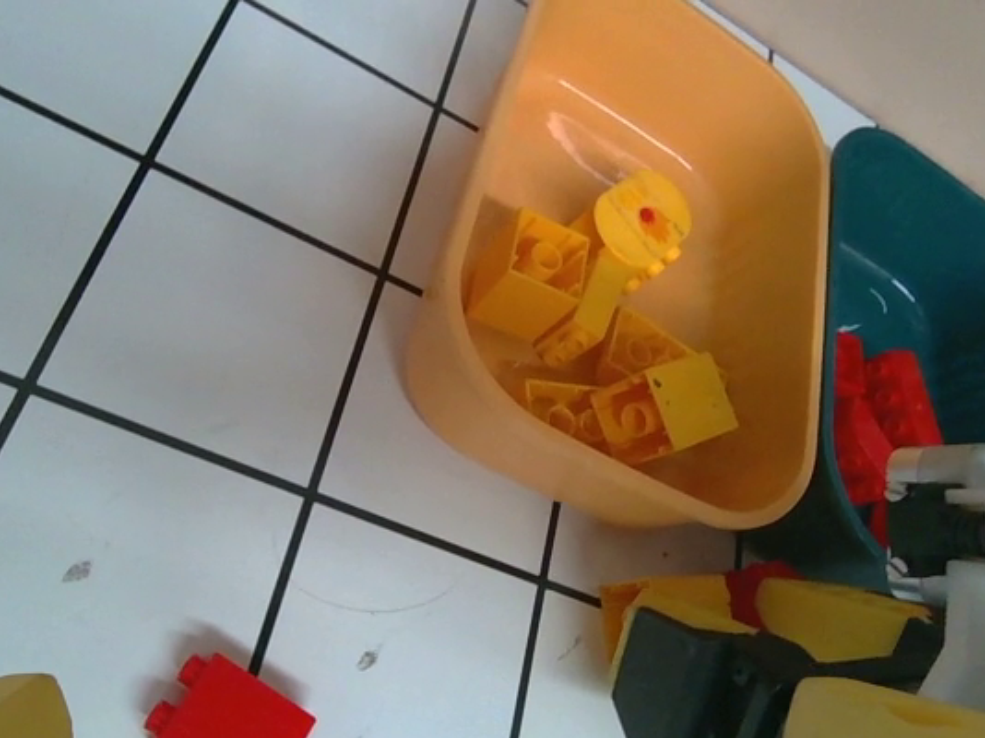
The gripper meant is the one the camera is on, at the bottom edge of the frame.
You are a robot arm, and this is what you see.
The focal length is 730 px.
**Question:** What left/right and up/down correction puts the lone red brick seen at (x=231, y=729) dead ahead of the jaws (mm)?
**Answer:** Left: 57 mm and down: 99 mm.

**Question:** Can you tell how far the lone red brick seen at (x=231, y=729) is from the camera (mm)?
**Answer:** 216 mm.

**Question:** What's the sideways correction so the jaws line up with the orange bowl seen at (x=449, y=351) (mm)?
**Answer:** Right: 8 mm.

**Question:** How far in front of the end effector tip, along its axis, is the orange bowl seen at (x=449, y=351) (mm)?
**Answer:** 160 mm.

